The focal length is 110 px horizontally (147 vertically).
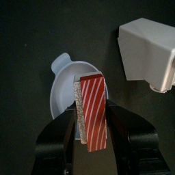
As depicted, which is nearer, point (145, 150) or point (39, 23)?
point (145, 150)

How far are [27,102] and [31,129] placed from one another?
0.06m

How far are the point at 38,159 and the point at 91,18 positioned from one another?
310 millimetres

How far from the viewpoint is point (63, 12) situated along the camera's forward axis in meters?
0.29

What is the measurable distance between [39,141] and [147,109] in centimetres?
36.4

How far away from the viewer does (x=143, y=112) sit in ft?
1.14

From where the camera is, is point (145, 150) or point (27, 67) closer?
point (145, 150)

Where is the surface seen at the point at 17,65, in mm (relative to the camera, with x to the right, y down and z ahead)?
(-182, -43, 274)

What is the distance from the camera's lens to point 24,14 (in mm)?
276

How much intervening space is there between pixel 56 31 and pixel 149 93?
32.4 cm

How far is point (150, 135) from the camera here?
73 millimetres

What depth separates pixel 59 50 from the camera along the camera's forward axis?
0.968ft

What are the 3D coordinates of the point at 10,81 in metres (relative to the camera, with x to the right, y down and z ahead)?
(-0.199, -0.014, 0.271)

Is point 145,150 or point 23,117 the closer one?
point 145,150

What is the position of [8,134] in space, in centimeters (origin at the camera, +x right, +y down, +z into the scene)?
(-20.5, 8.9, 27.4)

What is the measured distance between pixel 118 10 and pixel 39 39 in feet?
0.80

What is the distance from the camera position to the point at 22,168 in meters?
0.28

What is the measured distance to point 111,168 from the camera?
0.34 metres

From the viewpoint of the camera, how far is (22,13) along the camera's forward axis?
275 mm

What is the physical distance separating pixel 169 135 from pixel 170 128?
18mm

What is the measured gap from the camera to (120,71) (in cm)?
33.2
